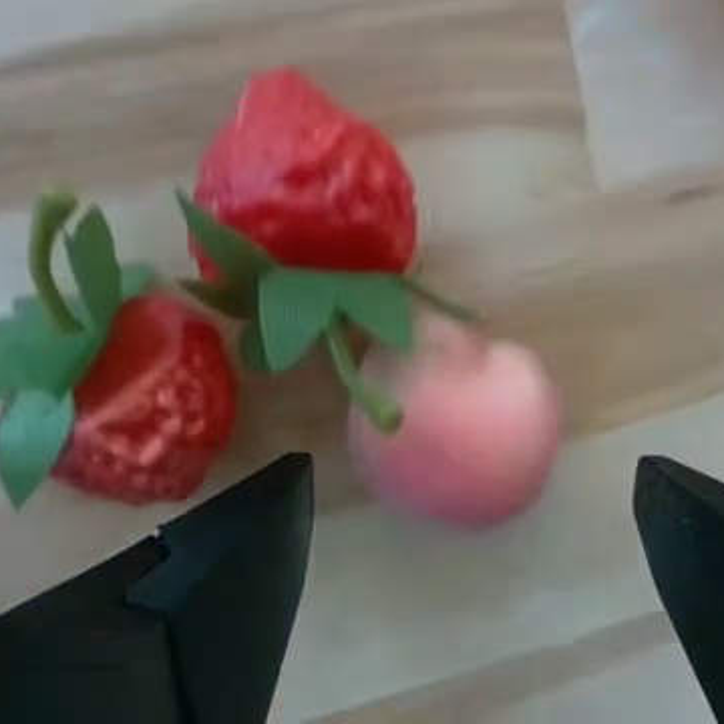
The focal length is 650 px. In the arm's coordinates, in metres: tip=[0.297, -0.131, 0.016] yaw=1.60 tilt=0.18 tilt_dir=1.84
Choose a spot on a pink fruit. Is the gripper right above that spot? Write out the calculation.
Pink fruit: pixel (459, 469)
Going straight down, the gripper lands at: (478, 483)
Offset right in the image ≈ -0.005 m
Offset up in the image ≈ 0.006 m
Image right, in the arm's axes = (cos(yaw), sin(yaw)) = (cos(1.60), sin(1.60)) = (-0.029, 1.000)
Image up, in the arm's axes = (-sin(yaw), cos(yaw)) = (-1.000, -0.029)
Move = offset right * image right + offset up * image up = -0.005 * (-0.029, 1.000) + 0.006 * (-1.000, -0.029) = (-0.006, -0.005) m
New position = tip + move = (0.297, -0.131) + (-0.006, -0.005) = (0.291, -0.136) m
Length of the move = sqrt((-0.006)^2 + (-0.005)^2) = 0.008 m
Lined up (within 0.02 m)? 0.008 < 0.02, so yes
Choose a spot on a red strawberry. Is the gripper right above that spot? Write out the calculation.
Red strawberry: pixel (302, 173)
Going straight down, the gripper lands at: (478, 483)
Offset right in the image ≈ -0.026 m
Offset up in the image ≈ 0.050 m
Image right, in the arm's axes = (cos(yaw), sin(yaw)) = (cos(1.60), sin(1.60)) = (-0.029, 1.000)
Image up, in the arm's axes = (-sin(yaw), cos(yaw)) = (-1.000, -0.029)
Move = offset right * image right + offset up * image up = -0.026 * (-0.029, 1.000) + 0.050 * (-1.000, -0.029) = (-0.049, -0.027) m
New position = tip + move = (0.297, -0.131) + (-0.049, -0.027) = (0.248, -0.158) m
Length of the move = sqrt((-0.049)^2 + (-0.027)^2) = 0.056 m
Lined up (within 0.02 m)? 0.056 >= 0.02, so no
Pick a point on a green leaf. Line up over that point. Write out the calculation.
Green leaf: pixel (35, 423)
Going straight down, the gripper lands at: (478, 483)
Offset right in the image ≈ -0.060 m
Offset up in the image ≈ 0.021 m
Image right, in the arm's axes = (cos(yaw), sin(yaw)) = (cos(1.60), sin(1.60)) = (-0.029, 1.000)
Image up, in the arm's axes = (-sin(yaw), cos(yaw)) = (-1.000, -0.029)
Move = offset right * image right + offset up * image up = -0.060 * (-0.029, 1.000) + 0.021 * (-1.000, -0.029) = (-0.019, -0.061) m
New position = tip + move = (0.297, -0.131) + (-0.019, -0.061) = (0.278, -0.192) m
Length of the move = sqrt((-0.019)^2 + (-0.061)^2) = 0.064 m
Lined up before the move (within 0.02 m)? 0.064 >= 0.02, so no
